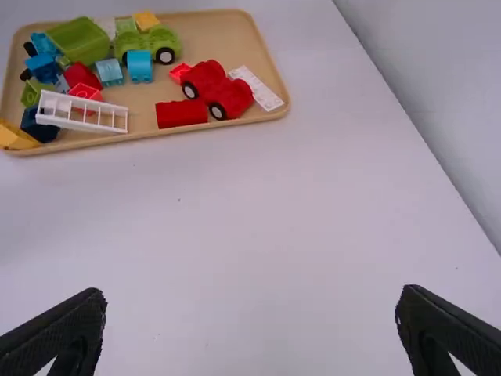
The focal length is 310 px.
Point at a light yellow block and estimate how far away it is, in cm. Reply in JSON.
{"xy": [14, 139], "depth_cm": 33.7}
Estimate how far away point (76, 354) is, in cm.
8.2
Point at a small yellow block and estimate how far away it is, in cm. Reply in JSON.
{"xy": [146, 19], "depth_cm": 48.8}
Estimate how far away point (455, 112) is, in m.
0.409
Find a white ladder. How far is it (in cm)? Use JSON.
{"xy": [58, 105], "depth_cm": 36.0}
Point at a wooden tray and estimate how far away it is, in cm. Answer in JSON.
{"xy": [225, 35], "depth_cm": 51.7}
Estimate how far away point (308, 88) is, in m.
0.472
